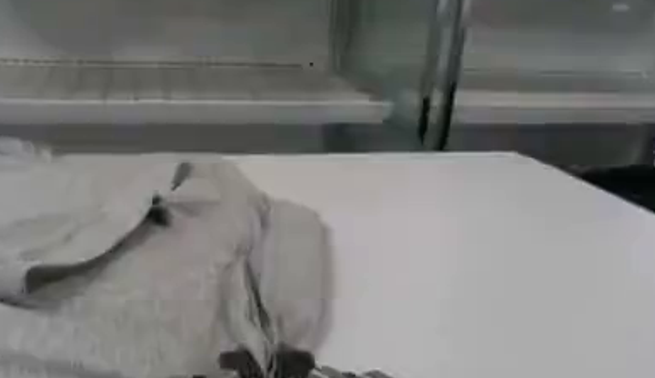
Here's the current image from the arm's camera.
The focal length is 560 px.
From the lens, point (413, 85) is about 108.7 cm away.
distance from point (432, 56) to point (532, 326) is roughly 80.5 cm
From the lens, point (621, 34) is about 169.4 cm away.
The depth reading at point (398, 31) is 115.7 cm.
